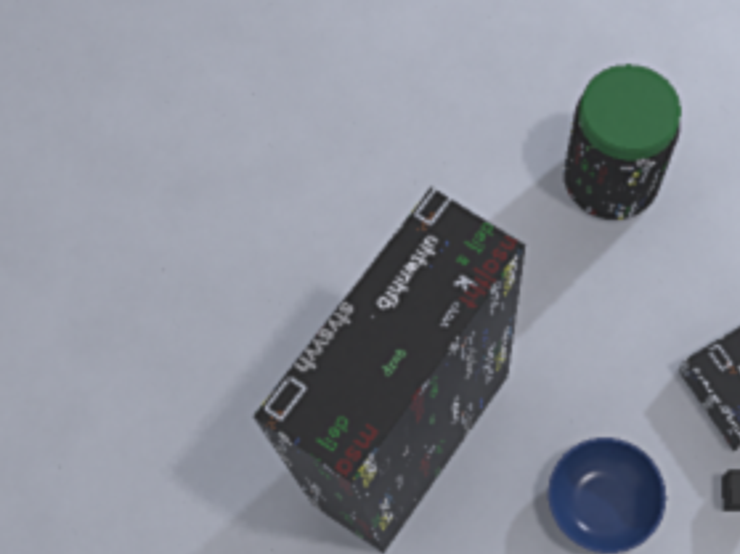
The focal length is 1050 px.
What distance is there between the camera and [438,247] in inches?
23.28

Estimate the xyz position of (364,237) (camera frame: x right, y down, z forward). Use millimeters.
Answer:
(-3, -31, 861)

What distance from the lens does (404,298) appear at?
58.1 centimetres

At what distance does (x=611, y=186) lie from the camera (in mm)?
797

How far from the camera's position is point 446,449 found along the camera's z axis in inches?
29.17

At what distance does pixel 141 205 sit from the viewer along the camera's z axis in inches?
34.95

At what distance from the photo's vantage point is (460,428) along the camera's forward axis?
740 mm

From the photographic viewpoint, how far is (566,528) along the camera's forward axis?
732 millimetres

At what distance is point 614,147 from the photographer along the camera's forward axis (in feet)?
2.478

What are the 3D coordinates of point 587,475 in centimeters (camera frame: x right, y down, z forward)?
(16.2, 14.7, 76.3)

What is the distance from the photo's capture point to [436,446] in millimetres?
697
